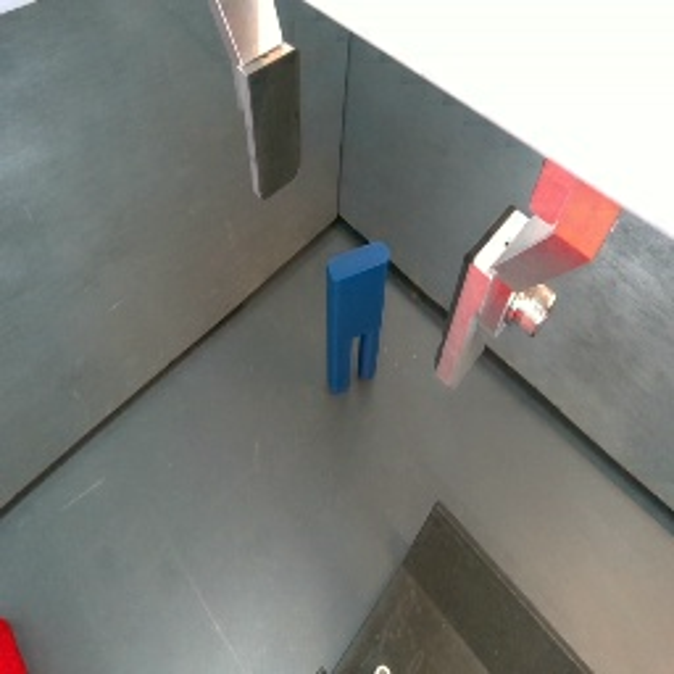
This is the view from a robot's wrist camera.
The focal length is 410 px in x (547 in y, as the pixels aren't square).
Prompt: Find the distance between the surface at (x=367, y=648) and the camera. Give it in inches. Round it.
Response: around 10 inches

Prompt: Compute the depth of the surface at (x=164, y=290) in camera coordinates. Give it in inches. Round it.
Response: around 13 inches

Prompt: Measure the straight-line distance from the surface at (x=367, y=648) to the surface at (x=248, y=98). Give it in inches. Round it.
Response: around 9 inches

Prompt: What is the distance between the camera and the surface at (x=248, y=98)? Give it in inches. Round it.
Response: around 6 inches

